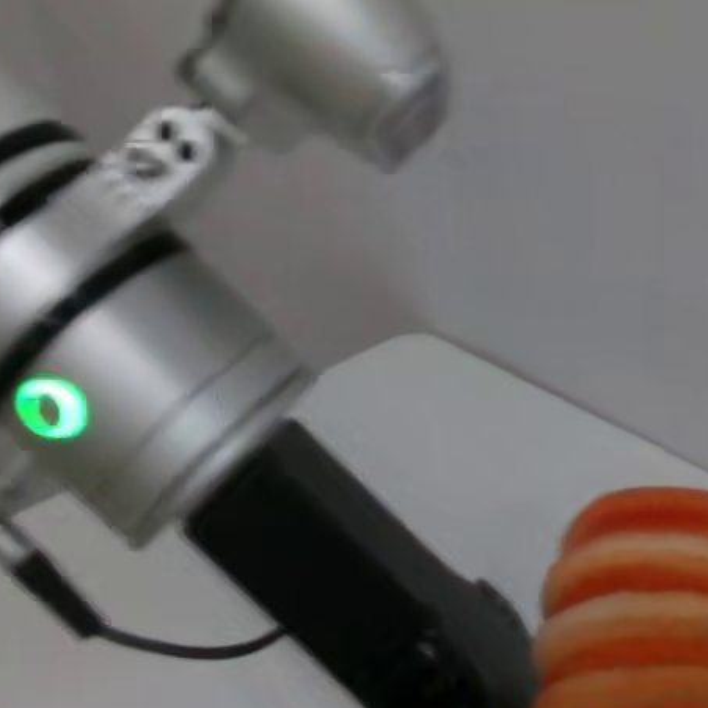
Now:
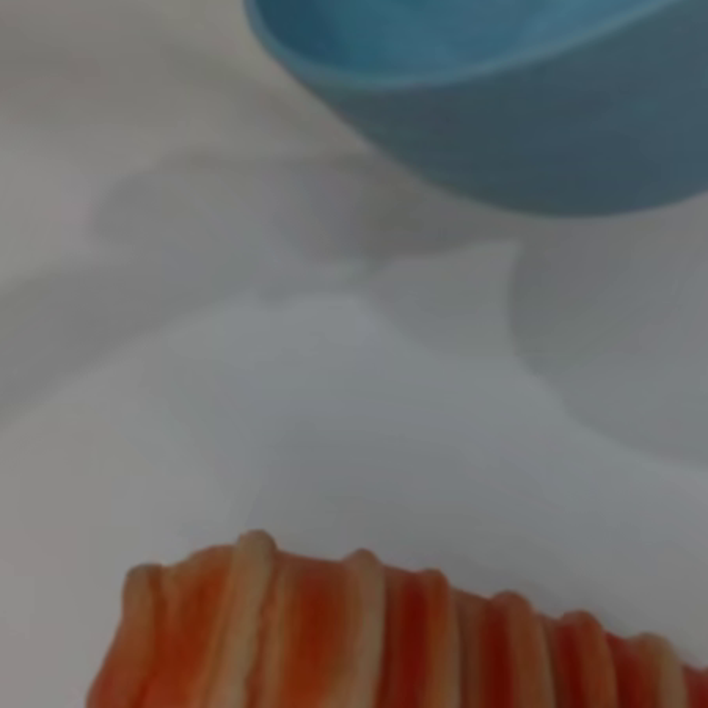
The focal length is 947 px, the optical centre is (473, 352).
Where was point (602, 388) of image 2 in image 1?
out of view
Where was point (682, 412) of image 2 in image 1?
out of view
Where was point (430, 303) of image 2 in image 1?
out of view
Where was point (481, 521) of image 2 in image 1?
out of view
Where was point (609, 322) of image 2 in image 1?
out of view
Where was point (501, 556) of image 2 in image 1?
out of view
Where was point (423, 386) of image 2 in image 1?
out of view
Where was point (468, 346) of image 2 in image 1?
out of view
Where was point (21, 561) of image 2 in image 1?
out of view
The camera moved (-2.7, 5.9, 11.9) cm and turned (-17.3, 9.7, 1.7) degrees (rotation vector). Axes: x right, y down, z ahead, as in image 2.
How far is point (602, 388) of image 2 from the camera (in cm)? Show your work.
In image 1: out of view, so can't triangulate
Depth ≈ 29.3 cm
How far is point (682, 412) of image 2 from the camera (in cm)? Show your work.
In image 1: out of view, so can't triangulate
Depth ≈ 28.5 cm
